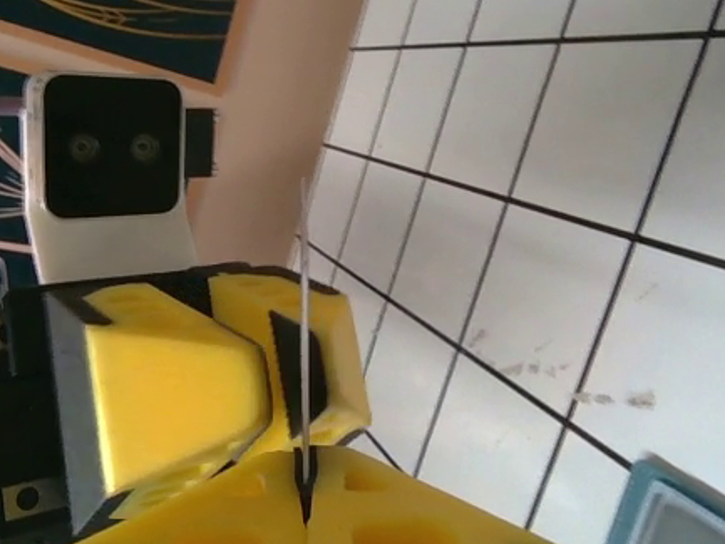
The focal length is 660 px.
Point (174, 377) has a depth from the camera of 127 mm.
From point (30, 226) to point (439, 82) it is 393 mm.
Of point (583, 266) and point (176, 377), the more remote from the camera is point (583, 266).
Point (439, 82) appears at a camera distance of 515 mm.
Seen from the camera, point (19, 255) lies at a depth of 639 mm.
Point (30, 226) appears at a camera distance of 179 mm.
